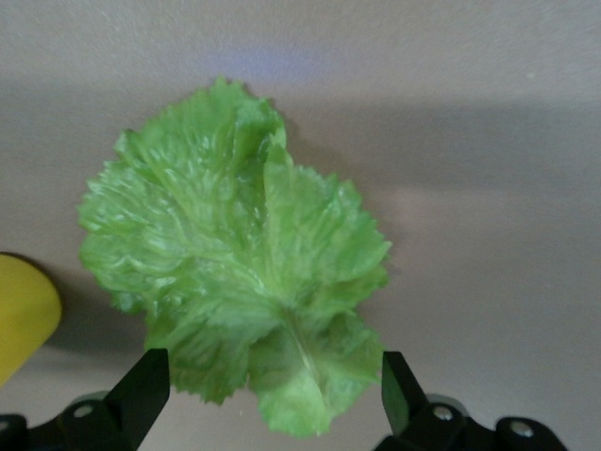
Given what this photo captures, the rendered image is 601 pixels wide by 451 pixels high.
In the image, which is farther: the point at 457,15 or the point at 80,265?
the point at 80,265

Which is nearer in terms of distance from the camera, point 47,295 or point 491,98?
point 491,98

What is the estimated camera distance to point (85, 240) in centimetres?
14.7

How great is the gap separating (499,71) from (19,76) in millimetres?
171

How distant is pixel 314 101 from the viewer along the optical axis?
13.2cm

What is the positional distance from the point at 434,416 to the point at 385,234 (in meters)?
0.071

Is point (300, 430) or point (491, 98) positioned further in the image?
point (300, 430)

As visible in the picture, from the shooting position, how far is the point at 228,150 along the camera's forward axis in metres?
0.127

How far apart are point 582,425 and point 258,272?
0.636 feet

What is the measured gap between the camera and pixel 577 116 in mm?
133

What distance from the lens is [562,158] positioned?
13.9 cm

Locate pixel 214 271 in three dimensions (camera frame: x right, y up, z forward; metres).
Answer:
(-0.036, -0.018, 0.150)

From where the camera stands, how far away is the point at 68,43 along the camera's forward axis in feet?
0.410

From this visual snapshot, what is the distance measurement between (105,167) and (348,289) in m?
0.107

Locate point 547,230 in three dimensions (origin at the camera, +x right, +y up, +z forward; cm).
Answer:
(10.2, -0.1, 15.0)

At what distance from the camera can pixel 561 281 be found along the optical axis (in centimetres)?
16.0

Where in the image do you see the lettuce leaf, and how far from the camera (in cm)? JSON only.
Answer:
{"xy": [235, 258], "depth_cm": 14.5}

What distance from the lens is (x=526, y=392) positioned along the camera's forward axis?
18.4cm
